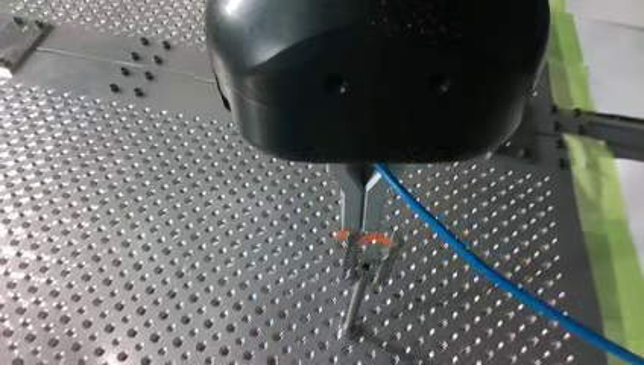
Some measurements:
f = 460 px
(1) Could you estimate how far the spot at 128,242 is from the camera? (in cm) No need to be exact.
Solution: 44 centimeters
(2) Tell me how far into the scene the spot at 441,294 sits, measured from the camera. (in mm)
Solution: 428 millimeters
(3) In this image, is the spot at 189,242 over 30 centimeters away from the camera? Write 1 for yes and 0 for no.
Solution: 1
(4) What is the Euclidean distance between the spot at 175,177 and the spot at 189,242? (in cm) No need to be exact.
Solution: 8 centimeters
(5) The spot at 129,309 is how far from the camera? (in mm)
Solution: 403 millimeters
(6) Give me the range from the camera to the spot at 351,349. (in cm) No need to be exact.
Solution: 39 centimeters
